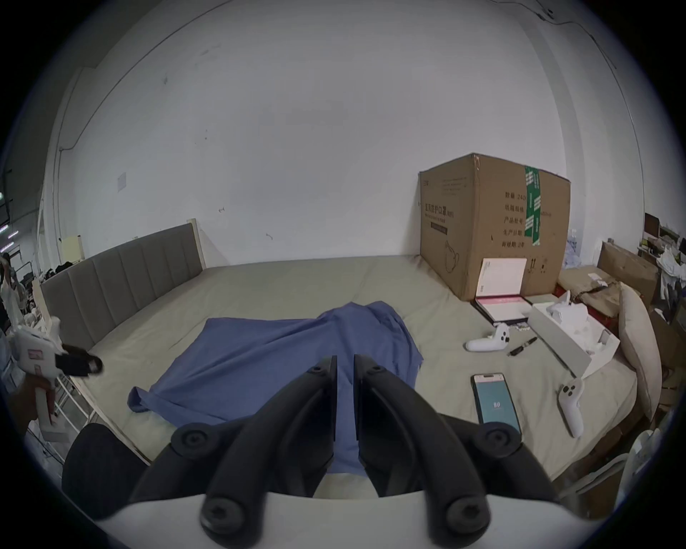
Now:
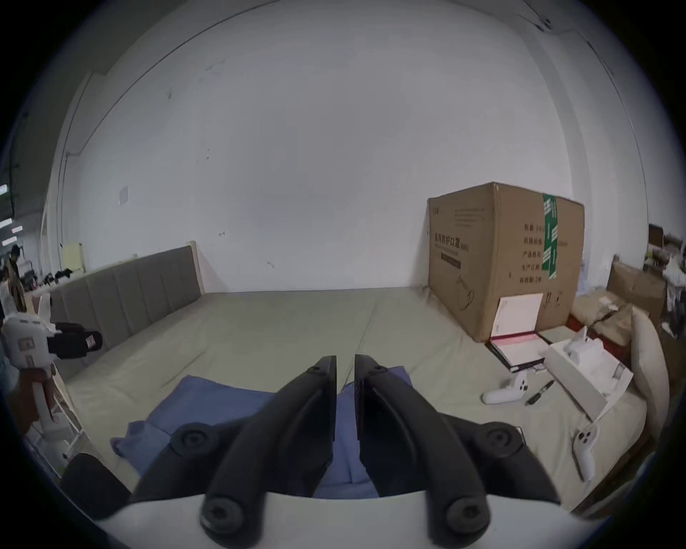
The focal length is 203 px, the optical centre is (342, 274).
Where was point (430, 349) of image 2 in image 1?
[418, 305]
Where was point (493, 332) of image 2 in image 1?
[478, 292]
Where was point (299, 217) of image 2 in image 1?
[295, 191]
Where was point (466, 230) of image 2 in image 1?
[451, 198]
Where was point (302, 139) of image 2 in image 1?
[297, 117]
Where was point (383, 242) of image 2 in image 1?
[376, 212]
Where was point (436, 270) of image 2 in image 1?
[426, 238]
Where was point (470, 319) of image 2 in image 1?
[456, 280]
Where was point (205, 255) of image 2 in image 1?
[205, 231]
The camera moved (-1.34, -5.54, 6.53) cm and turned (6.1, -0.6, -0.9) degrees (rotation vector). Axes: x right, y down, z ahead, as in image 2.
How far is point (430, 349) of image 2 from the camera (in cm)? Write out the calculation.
Same point in image 1: (418, 305)
Lens distortion: too large to triangulate
Depth by eye: about 55.3 cm
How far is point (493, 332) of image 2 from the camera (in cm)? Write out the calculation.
Same point in image 1: (478, 292)
Lens distortion: too large to triangulate
Depth by eye: about 52.9 cm
